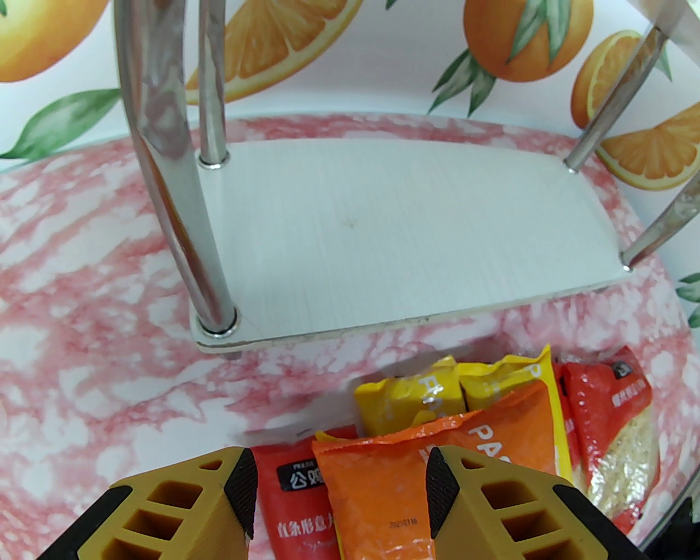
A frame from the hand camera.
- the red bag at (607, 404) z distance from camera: 267 millimeters
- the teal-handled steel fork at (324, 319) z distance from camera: can't see any teal-handled steel fork
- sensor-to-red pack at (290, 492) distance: 222 millimeters
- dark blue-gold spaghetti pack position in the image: no dark blue-gold spaghetti pack in this image
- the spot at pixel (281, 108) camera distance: 464 millimeters
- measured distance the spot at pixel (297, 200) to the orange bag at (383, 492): 229 millimeters
